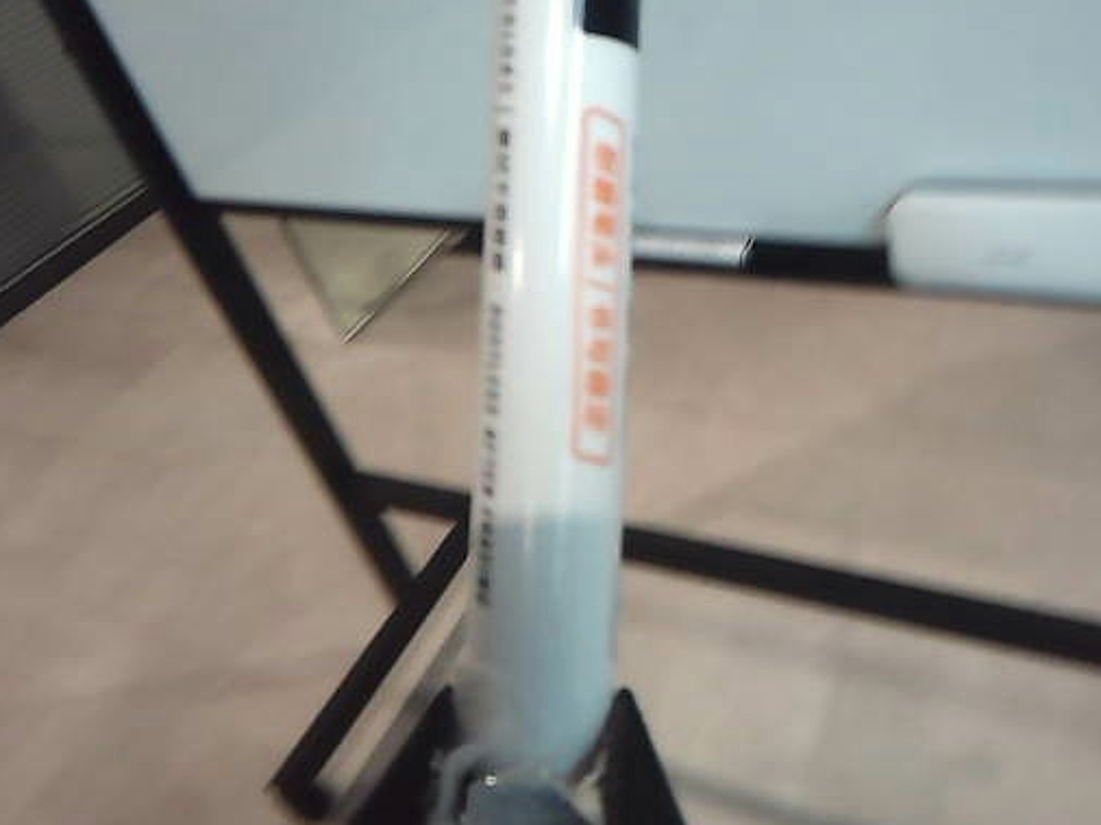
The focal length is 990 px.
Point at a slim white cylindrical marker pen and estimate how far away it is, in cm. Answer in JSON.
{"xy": [547, 499], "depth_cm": 8.6}
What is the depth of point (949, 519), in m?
1.292
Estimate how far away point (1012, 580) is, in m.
1.197
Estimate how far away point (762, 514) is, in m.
1.373
